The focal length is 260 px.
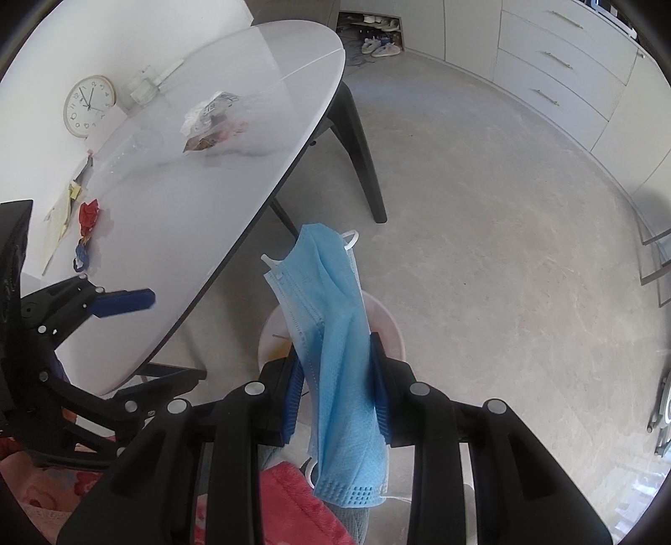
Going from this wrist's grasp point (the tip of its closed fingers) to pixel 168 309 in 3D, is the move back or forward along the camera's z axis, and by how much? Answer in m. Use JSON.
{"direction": "forward", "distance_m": 0.117}

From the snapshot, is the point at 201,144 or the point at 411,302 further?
the point at 411,302

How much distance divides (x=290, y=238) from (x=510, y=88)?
1714 mm

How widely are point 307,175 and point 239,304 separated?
2.300ft

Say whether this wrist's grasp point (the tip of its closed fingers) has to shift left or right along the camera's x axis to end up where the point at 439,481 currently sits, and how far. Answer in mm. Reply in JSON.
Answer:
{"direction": "right", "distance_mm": 22}

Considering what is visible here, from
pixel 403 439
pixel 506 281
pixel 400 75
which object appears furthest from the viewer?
pixel 400 75

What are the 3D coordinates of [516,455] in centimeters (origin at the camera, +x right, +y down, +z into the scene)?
(5.1, 5.0, 4.5)

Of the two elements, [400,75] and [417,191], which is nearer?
[417,191]

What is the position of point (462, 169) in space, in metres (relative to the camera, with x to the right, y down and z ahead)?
(0.602, -0.505, 1.043)

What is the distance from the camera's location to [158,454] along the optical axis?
0.046 m

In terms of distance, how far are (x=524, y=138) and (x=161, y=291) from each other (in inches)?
66.34

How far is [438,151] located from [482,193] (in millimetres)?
307

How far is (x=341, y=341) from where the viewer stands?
10.1cm

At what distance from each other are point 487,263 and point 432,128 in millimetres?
793

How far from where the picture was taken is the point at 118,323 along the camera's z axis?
0.265 metres

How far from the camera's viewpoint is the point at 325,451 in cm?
8.8

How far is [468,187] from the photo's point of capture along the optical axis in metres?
1.009

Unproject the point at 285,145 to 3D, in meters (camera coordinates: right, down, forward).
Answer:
(-0.058, -0.154, 0.275)

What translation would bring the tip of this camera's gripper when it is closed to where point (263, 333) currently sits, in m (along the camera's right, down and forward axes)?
(-0.129, 0.066, 0.317)

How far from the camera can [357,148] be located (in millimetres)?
643

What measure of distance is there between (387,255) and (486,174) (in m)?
0.650

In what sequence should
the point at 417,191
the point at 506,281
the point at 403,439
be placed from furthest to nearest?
1. the point at 417,191
2. the point at 506,281
3. the point at 403,439

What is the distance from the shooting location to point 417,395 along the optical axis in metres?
0.074

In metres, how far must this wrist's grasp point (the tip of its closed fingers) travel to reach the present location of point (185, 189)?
0.310

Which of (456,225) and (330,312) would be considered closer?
(330,312)

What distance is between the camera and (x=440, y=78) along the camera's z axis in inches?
50.30

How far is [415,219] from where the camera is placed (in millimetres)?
1022
